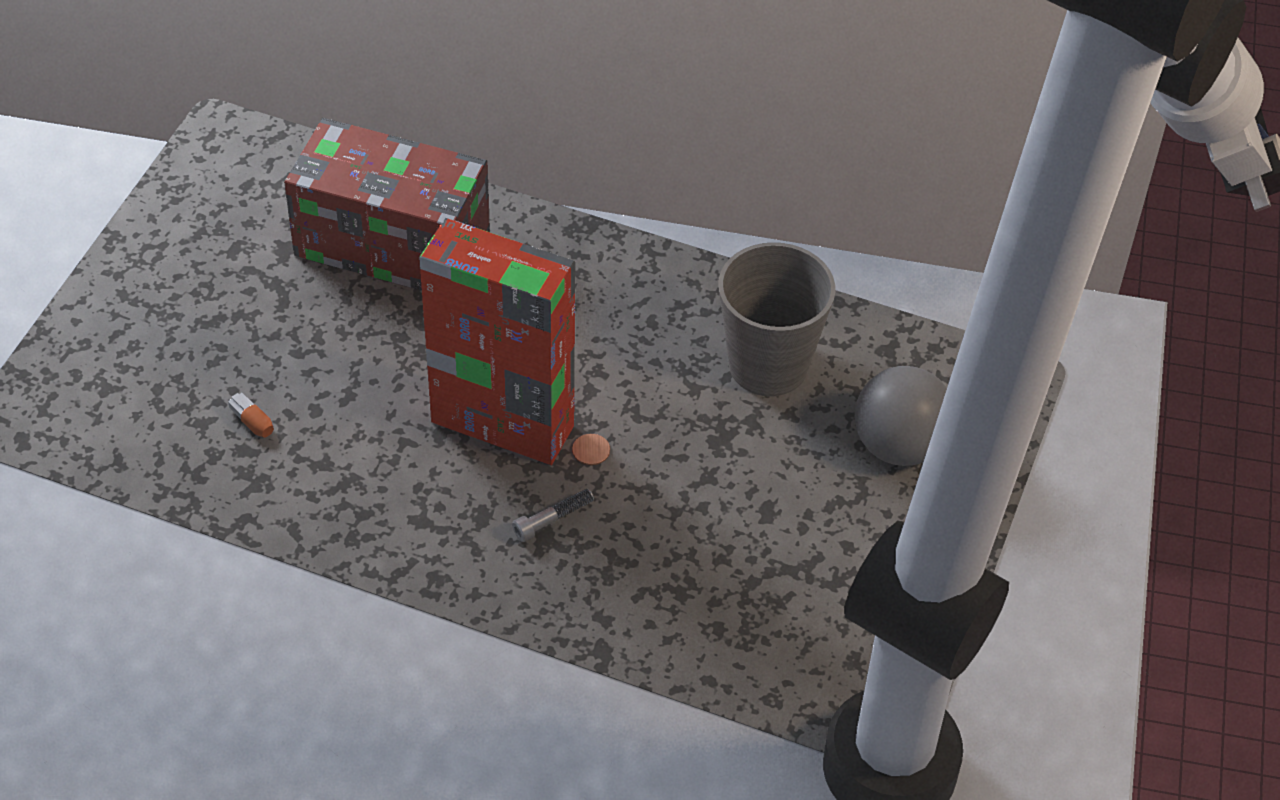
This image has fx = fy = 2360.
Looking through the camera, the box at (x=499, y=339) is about 150 centimetres away.
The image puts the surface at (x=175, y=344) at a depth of 164 centimetres.
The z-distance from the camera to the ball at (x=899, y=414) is 154 centimetres.
